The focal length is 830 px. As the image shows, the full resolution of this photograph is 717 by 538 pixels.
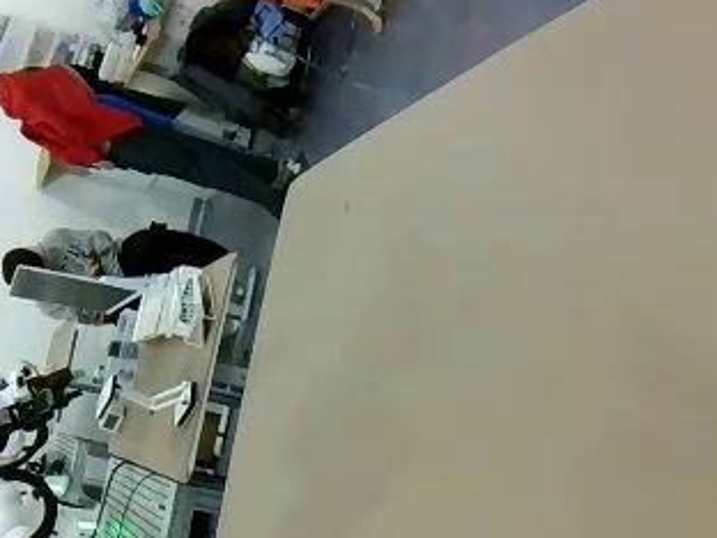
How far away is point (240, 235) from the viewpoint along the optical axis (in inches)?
187.35

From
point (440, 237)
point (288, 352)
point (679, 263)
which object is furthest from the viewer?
point (288, 352)

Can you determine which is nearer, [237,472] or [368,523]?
[368,523]

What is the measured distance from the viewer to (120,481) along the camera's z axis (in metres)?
2.596

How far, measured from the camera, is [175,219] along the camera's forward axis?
4815mm

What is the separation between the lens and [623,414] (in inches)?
21.34

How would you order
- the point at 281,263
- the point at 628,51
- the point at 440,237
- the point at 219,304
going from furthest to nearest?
1. the point at 219,304
2. the point at 281,263
3. the point at 440,237
4. the point at 628,51

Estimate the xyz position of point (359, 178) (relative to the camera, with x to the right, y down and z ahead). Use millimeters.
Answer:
(2, -118, 1076)

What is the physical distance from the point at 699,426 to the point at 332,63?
3.770 meters

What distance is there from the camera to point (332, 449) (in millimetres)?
928

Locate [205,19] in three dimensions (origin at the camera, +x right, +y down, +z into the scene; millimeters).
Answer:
(-775, -1287, 4099)

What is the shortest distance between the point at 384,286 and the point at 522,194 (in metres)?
0.240

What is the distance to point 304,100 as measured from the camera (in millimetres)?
4297

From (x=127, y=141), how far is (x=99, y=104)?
21.6 cm

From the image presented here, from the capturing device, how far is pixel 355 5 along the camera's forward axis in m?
3.587

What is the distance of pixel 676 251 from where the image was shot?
542mm

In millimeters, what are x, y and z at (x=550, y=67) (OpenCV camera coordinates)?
(178, -189, 748)

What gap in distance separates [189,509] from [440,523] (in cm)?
147.9

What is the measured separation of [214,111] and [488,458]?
3.857m

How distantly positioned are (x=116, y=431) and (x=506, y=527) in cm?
227.5

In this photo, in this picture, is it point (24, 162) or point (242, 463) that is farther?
point (24, 162)

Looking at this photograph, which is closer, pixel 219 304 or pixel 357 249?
pixel 357 249

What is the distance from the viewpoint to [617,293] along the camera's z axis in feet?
1.927
